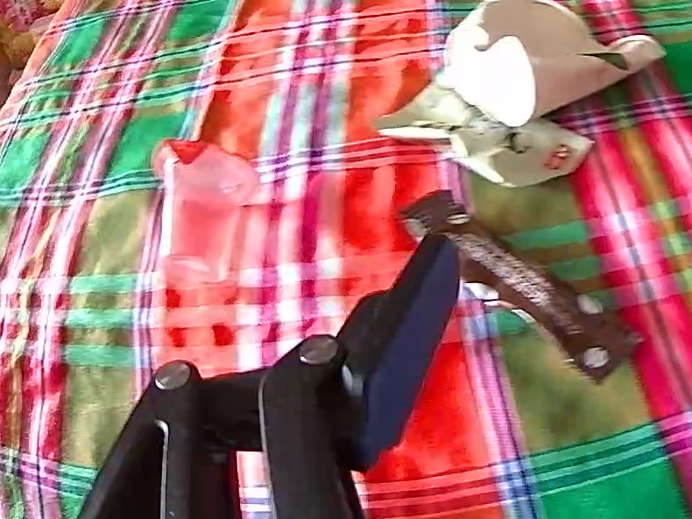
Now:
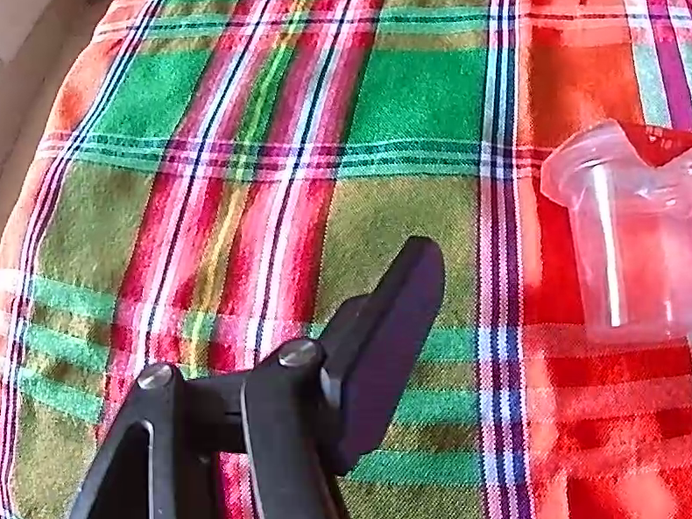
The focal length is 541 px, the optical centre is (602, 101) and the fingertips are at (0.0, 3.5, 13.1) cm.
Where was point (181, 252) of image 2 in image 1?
[26, 248]
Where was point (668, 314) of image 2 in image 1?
[226, 264]
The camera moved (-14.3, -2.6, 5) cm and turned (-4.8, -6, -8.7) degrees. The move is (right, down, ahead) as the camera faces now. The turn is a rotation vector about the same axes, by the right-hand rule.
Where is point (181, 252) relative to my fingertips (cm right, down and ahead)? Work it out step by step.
In image 1: (26, 248)
Lens distortion: large, but it has little effect on this depth
Corrected for the turn = (26, 248) rotated by (4.8, 6, 8.7) degrees = (130, 114)
Disparity in y = 114 - 252 = -138 px
Pixels from centre = 114 - 101 = 13 px
Depth = (focal length * move down - pixels from centre * move ahead) / disparity = (541 * (-2.6) - 13 * 5) / (-138) = (-1406.6 - 65) / (-138) = -1471.6 / (-138) = 10.7 cm
Right of the camera ~ -11.2 cm
Down from the camera ~ 4.0 cm
Offset = (right, down, depth) - fingertips = (-11.2, 4.0, 10.7) - (0.0, 3.5, 13.1) = (-11.2, 0.5, -2.4) cm
If I closed now, would that point be between the fingertips? no
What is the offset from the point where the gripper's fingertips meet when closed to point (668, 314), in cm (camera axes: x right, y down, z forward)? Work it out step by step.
In image 1: (226, 264)
Lens distortion: too large to triangulate
Depth ~ 12.4 cm
Right of the camera ~ 1.6 cm
Down from the camera ~ 5.2 cm
Offset = (right, down, depth) - fingertips = (1.6, 5.2, 12.4) - (0.0, 3.5, 13.1) = (1.6, 1.7, -0.7) cm
If I closed now, would that point be between the fingertips? maybe
